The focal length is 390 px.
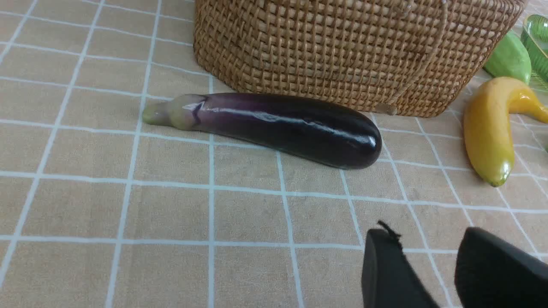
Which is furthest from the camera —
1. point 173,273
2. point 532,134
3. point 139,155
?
point 532,134

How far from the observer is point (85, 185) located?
216mm

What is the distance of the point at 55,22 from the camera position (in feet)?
1.018

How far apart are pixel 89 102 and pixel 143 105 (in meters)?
0.034

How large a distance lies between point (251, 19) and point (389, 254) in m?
0.210

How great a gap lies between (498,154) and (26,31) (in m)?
0.377

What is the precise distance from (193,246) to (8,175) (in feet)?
0.342

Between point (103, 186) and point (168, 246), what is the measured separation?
52 millimetres

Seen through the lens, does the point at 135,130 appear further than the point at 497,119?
No

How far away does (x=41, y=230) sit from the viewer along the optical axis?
191 millimetres

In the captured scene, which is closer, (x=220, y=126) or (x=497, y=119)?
(x=220, y=126)

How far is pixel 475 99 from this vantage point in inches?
14.49

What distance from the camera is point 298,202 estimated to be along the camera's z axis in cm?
25.6

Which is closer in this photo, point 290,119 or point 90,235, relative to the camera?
point 90,235

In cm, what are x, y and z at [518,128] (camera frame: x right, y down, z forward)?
(27.3, -3.4, 43.9)

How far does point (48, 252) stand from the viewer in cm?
18.5

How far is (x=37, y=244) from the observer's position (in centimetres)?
18.5

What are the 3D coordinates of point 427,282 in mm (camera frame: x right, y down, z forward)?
(94, 77, 243)

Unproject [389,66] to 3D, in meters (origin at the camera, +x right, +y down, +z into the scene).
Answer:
(0.088, -0.072, 0.303)

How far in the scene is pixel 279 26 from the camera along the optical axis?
0.860 feet

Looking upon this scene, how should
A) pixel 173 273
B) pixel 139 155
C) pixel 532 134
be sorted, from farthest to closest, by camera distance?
pixel 532 134
pixel 139 155
pixel 173 273

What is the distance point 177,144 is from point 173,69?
0.087 metres

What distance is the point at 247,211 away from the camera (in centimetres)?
23.7
